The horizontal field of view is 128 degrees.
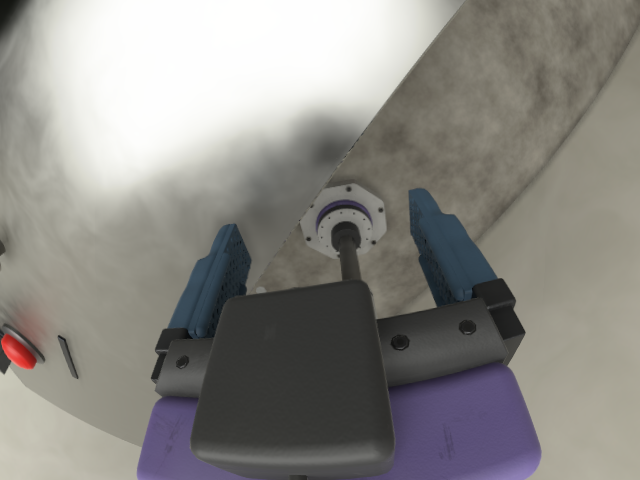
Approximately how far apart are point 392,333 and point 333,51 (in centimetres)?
12.8

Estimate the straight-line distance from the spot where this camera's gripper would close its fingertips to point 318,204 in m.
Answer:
0.988

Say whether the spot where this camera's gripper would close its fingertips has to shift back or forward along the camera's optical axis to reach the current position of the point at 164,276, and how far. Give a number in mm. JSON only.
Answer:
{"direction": "forward", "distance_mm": 49}

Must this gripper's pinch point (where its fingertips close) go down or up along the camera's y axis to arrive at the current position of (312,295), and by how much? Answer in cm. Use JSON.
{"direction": "down", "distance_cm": 1.8}

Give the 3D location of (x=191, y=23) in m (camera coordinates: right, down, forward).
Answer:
(-0.066, -0.111, 0.107)

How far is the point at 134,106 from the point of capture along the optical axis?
13.0 centimetres

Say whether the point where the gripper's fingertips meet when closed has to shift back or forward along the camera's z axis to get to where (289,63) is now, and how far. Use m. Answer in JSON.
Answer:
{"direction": "back", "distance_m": 0.034}

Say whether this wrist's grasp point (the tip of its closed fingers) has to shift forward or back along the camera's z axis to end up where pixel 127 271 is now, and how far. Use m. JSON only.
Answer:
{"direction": "forward", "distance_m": 0.046}

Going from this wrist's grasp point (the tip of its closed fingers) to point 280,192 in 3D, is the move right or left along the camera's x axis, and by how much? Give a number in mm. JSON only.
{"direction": "left", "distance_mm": 26}

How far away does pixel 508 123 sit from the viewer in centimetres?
95.5

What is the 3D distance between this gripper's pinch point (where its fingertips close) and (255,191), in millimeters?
47

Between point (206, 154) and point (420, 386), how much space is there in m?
0.153

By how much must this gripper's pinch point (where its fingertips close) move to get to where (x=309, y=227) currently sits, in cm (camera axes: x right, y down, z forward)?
(-4.7, -4.5, 104.3)

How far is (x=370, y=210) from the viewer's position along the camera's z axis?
115.5 cm

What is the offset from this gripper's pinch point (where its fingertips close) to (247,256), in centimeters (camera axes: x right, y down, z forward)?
(-4.5, 1.7, 0.5)

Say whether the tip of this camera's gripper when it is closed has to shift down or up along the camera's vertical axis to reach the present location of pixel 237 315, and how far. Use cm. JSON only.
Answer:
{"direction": "down", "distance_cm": 2.2}

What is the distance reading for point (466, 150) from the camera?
1039 millimetres

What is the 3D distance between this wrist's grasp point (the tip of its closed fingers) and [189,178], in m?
0.087

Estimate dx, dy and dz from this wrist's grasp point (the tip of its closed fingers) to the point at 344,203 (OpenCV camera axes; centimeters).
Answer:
(9.3, -13.5, 95.1)

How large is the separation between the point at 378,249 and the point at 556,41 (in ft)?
4.280
